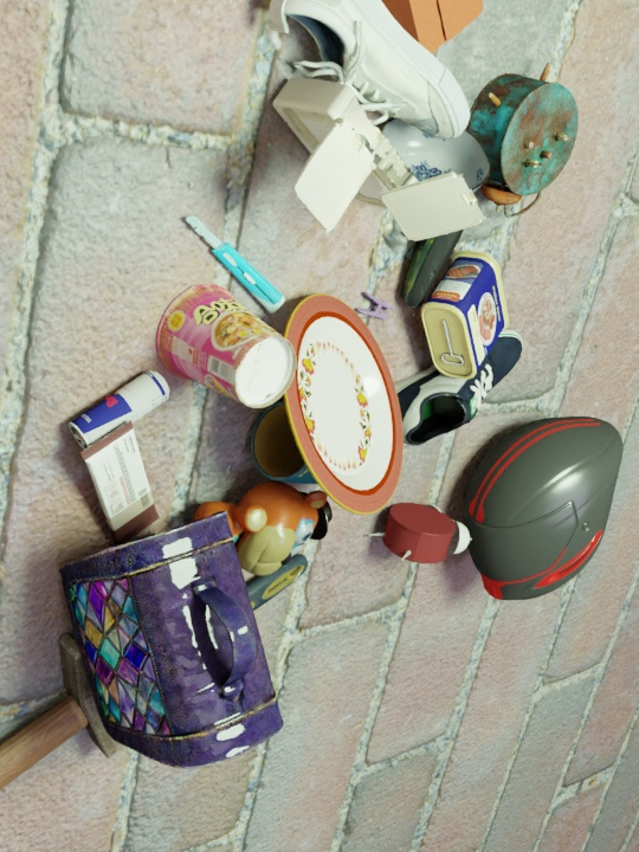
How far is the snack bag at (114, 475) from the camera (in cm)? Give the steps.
Opposite edges: (104, 435), (141, 532)
Real span across the view ≈ 9.9 cm
Span in pixels = √((141 − 104)² + (532 − 435)²) = 104 px
Focal length ≈ 1090 px
Distance from the camera = focal length × real span ÷ span in pixels = 1090 × 9.9 ÷ 104 = 103.8 cm
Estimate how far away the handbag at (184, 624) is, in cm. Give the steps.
Opposite edges: (140, 538), (206, 764)
Real span across the view ≈ 21.7 cm
Span in pixels = √((206 − 140)² + (764 − 538)²) = 235 px
Distance from the camera = focal length × real span ÷ span in pixels = 1090 × 21.7 ÷ 235 = 100.7 cm
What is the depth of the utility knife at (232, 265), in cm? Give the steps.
Opposite edges: (187, 215), (280, 308)
Real span across the view ≈ 12.4 cm
Span in pixels = √((280 − 187)² + (308 − 215)²) = 132 px
Distance from the camera = focal length × real span ÷ span in pixels = 1090 × 12.4 ÷ 132 = 102.4 cm
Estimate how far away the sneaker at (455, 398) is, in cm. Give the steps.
Opposite edges: (401, 409), (522, 351)
Real span across the view ≈ 15.9 cm
Span in pixels = √((522 − 401)² + (409 − 351)²) = 134 px
Distance from the camera = focal length × real span ÷ span in pixels = 1090 × 15.9 ÷ 134 = 129.3 cm
